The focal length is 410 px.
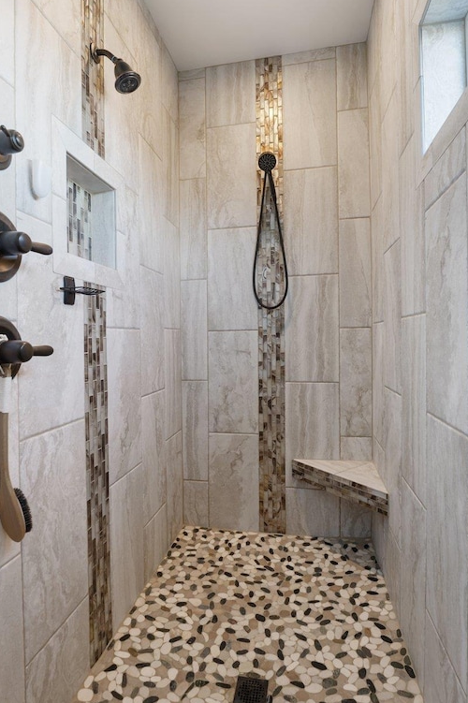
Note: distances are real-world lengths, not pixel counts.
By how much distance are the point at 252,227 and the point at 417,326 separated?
1246 mm

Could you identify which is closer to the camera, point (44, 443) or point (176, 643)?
point (44, 443)

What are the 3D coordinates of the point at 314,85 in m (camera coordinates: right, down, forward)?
(0.44, -1.45, 2.14)

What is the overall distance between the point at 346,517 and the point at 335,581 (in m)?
0.43

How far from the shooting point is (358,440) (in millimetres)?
2225

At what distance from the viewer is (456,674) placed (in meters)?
1.01

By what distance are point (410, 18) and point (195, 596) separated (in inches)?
88.6

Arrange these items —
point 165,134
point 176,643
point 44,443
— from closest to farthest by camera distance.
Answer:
point 44,443
point 176,643
point 165,134

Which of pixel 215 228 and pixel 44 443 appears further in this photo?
pixel 215 228

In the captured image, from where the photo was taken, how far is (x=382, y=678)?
4.56 ft

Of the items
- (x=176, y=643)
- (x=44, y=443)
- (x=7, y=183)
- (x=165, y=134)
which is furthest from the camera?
(x=165, y=134)

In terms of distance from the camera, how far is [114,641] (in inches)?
61.3

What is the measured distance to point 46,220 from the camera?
3.66 ft

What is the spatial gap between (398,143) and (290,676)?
1827mm

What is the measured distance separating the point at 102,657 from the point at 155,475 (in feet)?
2.24

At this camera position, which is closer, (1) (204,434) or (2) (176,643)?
(2) (176,643)

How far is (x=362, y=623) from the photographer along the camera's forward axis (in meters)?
1.63

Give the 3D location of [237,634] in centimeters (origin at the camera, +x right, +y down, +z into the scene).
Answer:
(1, 101, 159)

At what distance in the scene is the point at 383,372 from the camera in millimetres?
1869

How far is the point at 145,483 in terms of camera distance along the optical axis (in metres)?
1.87

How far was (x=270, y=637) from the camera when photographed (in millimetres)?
1577

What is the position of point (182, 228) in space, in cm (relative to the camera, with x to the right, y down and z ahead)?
(-30, -72, 235)

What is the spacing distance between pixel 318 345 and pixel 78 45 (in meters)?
1.66
